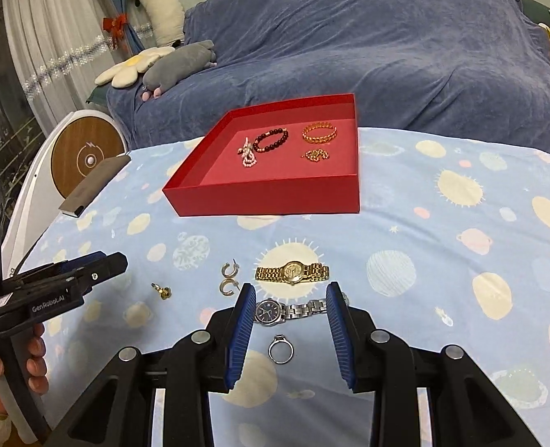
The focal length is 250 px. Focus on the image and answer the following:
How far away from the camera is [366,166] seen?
0.307 metres

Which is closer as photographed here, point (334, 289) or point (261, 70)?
point (334, 289)

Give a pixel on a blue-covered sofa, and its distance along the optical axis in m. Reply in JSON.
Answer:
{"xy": [372, 47], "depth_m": 0.777}

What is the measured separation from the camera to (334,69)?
0.697m

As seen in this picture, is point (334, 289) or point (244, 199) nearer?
point (334, 289)

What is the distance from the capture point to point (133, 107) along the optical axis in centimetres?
107.5

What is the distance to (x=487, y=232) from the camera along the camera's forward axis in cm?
19.3

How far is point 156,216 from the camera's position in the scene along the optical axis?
35.1 centimetres

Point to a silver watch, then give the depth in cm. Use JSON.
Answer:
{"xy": [290, 310], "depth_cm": 20.3}

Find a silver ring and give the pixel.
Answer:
(280, 351)

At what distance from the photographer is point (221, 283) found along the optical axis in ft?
0.789

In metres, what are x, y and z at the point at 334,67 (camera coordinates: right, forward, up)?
(0.188, 0.699, 0.513)

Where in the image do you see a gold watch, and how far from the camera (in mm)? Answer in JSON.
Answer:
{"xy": [292, 273], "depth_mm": 226}

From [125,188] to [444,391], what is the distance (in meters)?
0.552

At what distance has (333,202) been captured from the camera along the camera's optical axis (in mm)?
252

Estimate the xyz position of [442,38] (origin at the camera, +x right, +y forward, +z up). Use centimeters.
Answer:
(69.0, 66.5, 78.6)

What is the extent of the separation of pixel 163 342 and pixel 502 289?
0.319m

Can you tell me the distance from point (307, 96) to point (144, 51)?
3.929 feet

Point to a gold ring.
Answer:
(163, 291)

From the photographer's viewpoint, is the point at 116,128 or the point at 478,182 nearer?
the point at 478,182

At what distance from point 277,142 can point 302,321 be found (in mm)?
292

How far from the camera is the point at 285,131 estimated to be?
1.363ft

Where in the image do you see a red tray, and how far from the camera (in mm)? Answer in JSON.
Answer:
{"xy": [265, 199], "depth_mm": 270}
